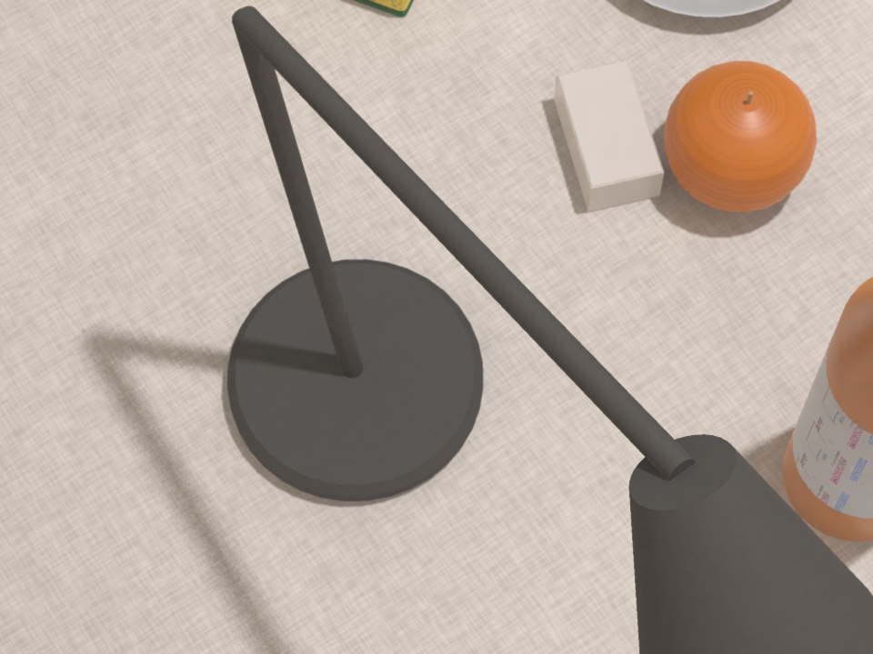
From one end to the other, the block near column 608, row 135 is roughly 0.08m.
Width-wise, the block near column 608, row 135 comes in at 0.05m.
